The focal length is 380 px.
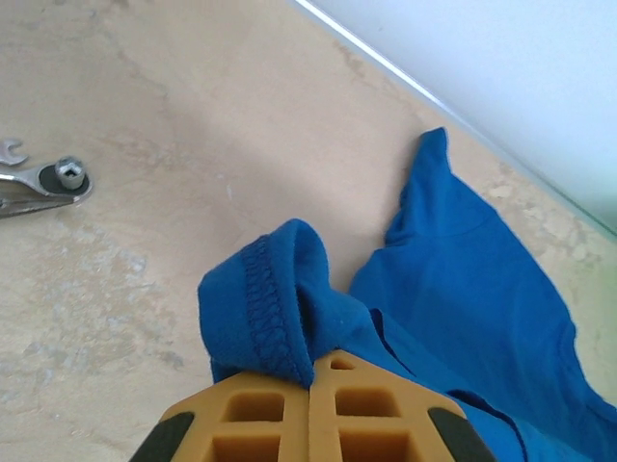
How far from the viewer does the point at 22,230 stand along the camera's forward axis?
0.261 metres

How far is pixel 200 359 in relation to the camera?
0.290 meters

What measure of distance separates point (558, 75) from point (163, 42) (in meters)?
0.511

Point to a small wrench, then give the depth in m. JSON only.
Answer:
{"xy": [42, 180], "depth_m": 0.262}

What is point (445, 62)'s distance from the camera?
550mm

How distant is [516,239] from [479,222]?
0.060 metres

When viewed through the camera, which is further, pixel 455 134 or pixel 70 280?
pixel 455 134

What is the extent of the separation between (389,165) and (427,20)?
23.1 cm

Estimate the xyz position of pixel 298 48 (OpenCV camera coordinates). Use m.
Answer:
(-0.007, -0.206, 0.429)

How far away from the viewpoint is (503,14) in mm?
471

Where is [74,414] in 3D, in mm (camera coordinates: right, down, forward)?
(-152, 123, 246)

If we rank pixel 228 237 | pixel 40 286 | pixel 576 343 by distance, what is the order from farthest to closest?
pixel 576 343 → pixel 228 237 → pixel 40 286

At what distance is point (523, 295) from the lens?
1.544ft

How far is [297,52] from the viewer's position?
42.6 centimetres

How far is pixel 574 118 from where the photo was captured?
560 mm

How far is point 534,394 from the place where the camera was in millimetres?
433

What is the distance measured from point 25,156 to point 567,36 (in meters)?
0.601

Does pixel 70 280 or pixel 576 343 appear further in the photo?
pixel 576 343
